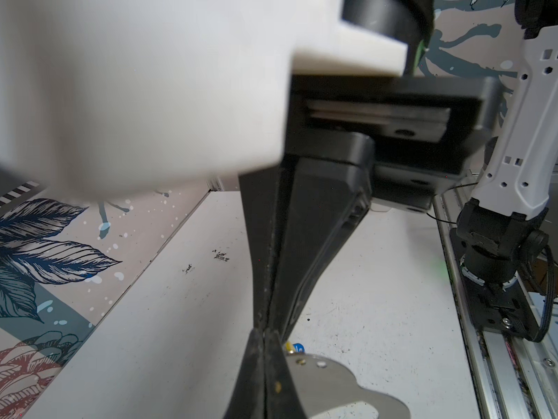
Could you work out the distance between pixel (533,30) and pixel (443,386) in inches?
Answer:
Measured point to point, pixel (533,30) and pixel (443,386) are 15.8 inches apart.
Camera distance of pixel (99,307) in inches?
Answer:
The camera depth at pixel (99,307) is 22.5 inches.
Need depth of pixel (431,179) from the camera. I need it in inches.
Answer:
Pixel (431,179) sits 3.5 inches from the camera.
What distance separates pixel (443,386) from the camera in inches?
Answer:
The distance between the lens and pixel (443,386) is 13.3 inches.
